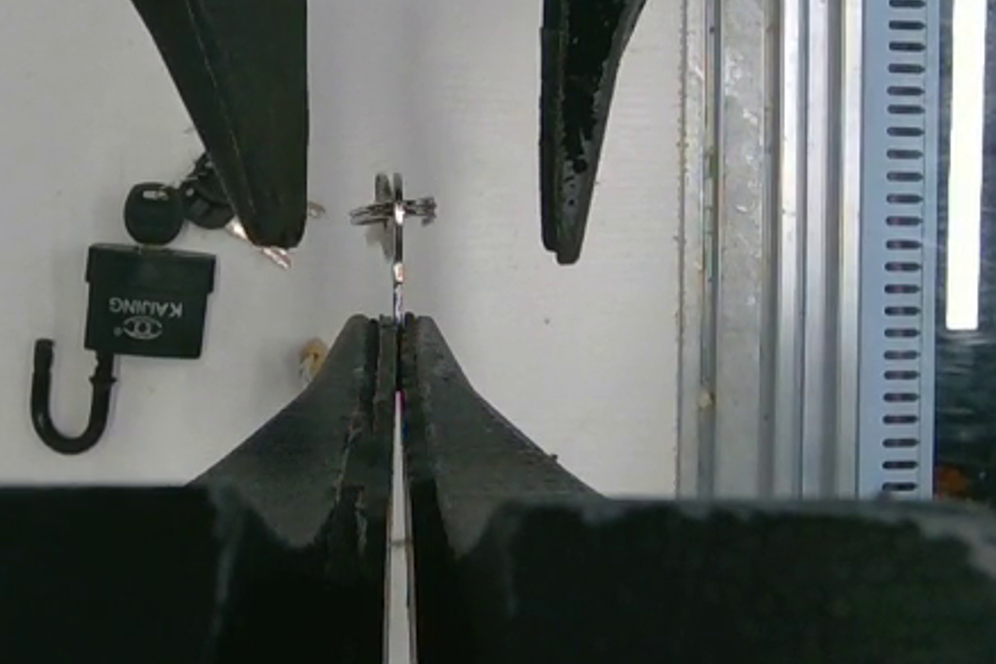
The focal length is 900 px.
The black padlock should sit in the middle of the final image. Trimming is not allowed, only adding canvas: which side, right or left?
Left.

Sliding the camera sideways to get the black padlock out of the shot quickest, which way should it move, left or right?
Right.

